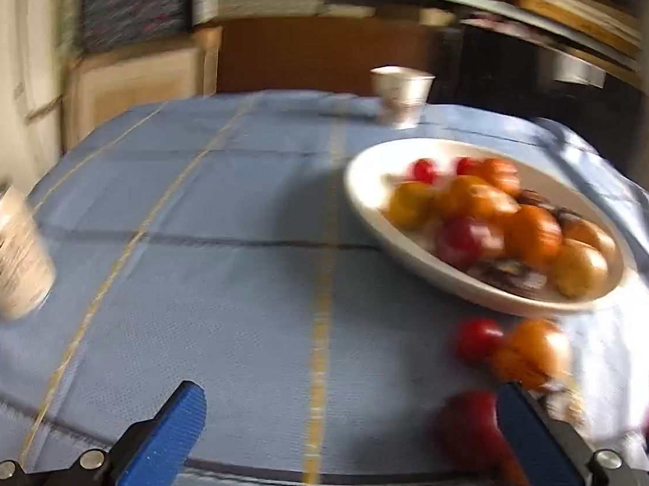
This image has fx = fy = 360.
The straight-line distance between the red tomato seen at (479, 337) and the tan round fruit seen at (579, 268) is 10.4 centimeters.
The physical width of the red tomato seen at (479, 337) comes out to 2.8 centimeters.
The camera is separated from the tan round fruit seen at (579, 268) by 21.4 centimeters.
